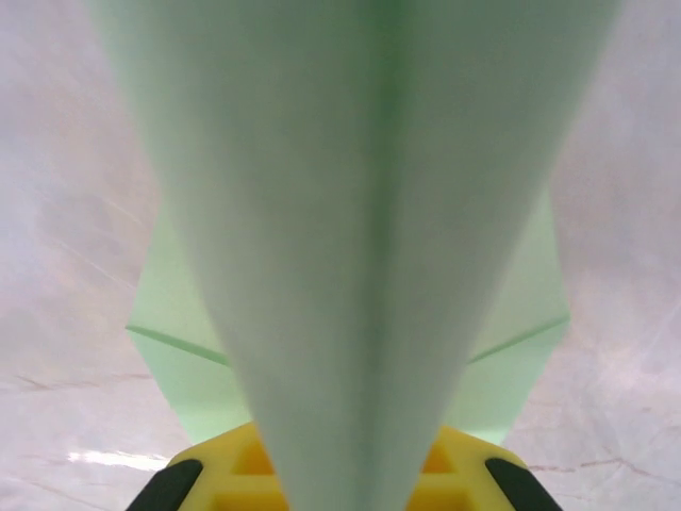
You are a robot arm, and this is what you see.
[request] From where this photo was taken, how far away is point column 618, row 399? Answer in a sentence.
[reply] From where the picture was taken, point column 618, row 399 is about 11.1 cm away.
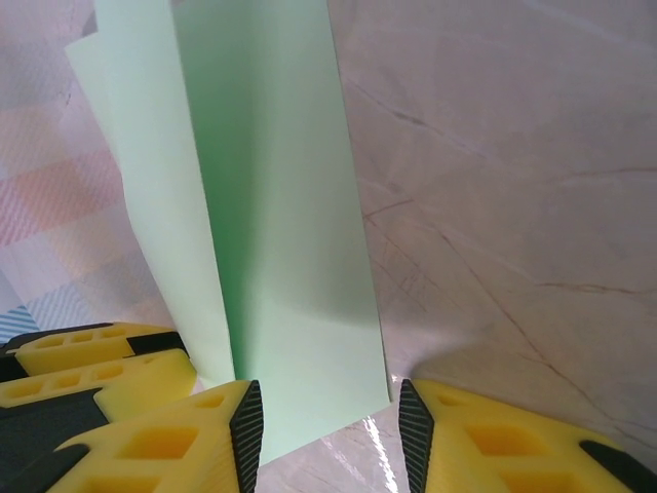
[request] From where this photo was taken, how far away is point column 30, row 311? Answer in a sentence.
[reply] From where the picture was taken, point column 30, row 311 is about 56.1 cm away.
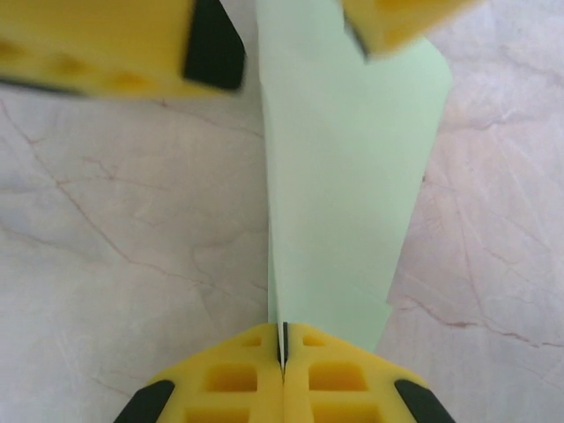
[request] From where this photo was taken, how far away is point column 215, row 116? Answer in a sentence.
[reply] From where the picture was taken, point column 215, row 116 is about 11.6 cm away.
